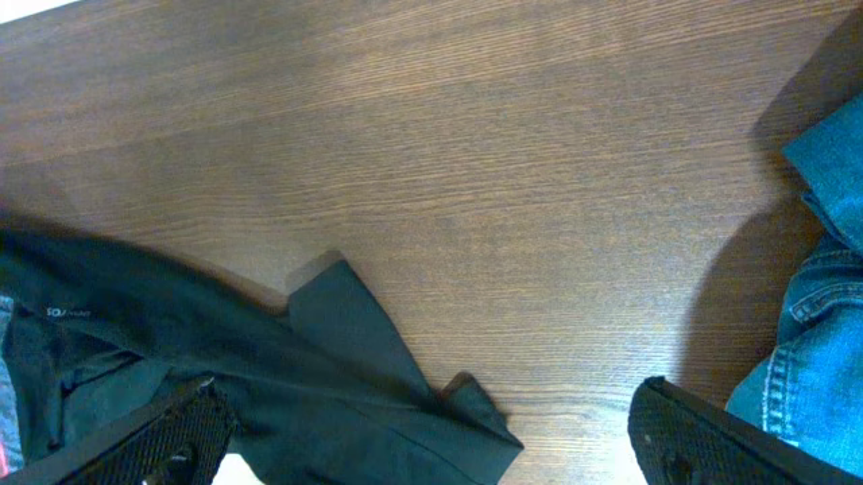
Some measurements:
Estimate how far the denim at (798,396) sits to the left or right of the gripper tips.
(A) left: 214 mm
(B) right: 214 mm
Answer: (B)
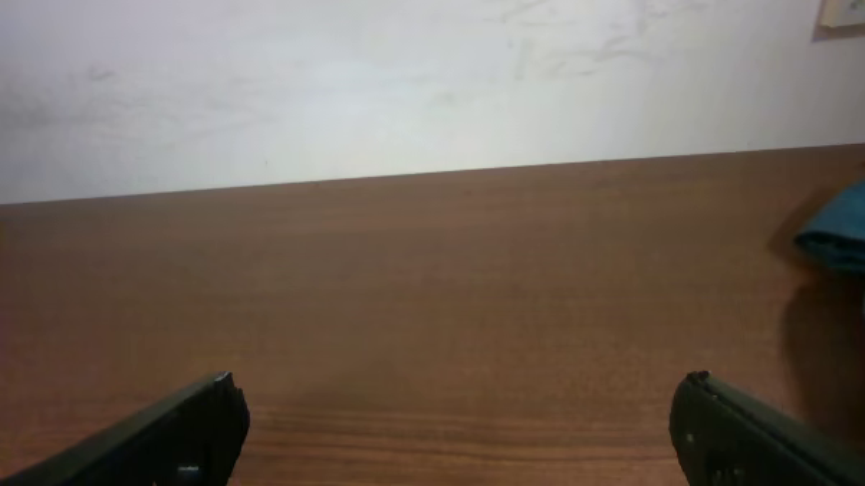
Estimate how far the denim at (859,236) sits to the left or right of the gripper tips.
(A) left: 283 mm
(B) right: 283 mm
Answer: (B)
